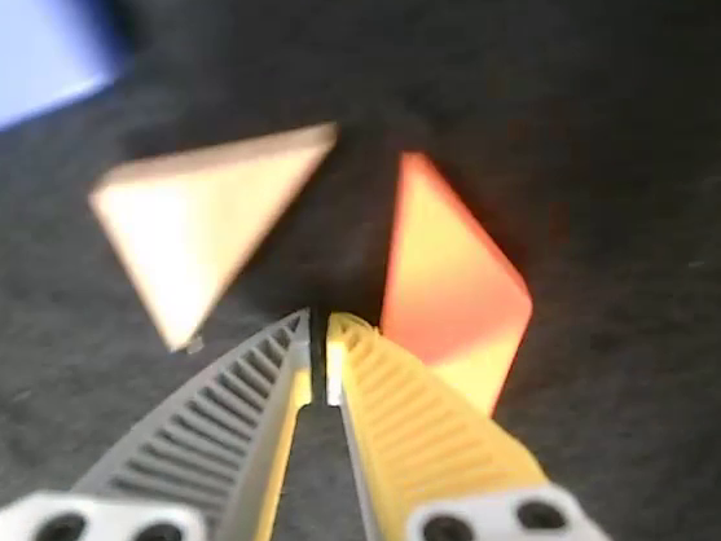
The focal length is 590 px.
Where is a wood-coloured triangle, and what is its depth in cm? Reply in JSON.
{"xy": [201, 218], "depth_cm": 10.8}
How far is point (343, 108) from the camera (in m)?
0.101
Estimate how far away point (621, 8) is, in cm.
9.4
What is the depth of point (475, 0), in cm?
9.3
